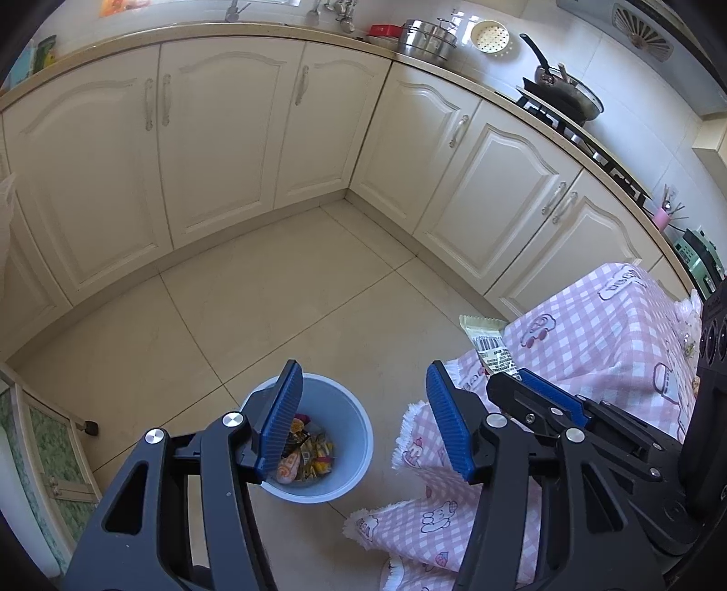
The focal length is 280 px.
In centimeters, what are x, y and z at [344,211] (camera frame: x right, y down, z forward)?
(-9.2, -40.4, 130.9)

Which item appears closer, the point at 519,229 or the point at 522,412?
the point at 522,412

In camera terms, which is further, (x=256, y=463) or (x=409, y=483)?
(x=409, y=483)

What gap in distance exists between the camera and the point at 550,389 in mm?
130

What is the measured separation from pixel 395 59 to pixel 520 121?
0.541 m

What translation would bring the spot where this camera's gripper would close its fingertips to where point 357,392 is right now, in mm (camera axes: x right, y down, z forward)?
(-16, 244, 653)

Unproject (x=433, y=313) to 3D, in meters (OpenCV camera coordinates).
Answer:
(0.273, 0.070, 1.070)

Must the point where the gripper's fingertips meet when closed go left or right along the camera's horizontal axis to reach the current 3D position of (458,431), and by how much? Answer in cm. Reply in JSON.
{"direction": "right", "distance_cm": 3.0}

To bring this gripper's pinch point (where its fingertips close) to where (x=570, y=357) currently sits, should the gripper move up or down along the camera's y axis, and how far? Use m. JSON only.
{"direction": "down", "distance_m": 0.035}

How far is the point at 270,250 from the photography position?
3.334 feet

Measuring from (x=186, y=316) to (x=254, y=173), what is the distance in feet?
1.694

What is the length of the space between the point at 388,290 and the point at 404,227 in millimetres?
326

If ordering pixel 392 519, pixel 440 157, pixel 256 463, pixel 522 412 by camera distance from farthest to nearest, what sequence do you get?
pixel 440 157 > pixel 392 519 > pixel 522 412 > pixel 256 463

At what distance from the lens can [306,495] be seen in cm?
39.3

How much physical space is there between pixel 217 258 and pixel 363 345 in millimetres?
605

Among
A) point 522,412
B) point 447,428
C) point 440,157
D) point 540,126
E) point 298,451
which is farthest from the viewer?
point 440,157

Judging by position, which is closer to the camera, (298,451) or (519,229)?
(298,451)

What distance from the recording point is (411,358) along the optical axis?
0.909 m

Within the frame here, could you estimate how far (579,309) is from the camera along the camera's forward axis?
274mm

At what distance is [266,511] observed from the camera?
497mm

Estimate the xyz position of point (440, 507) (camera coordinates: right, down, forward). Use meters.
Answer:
(0.123, 0.338, 0.344)

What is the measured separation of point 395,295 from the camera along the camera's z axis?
3.512 feet

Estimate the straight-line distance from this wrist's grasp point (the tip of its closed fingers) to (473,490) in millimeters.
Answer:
310

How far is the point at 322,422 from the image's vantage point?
0.623m

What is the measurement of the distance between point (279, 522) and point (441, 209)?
1.165 meters

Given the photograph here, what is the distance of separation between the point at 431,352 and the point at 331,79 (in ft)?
3.308

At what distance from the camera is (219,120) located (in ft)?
1.913
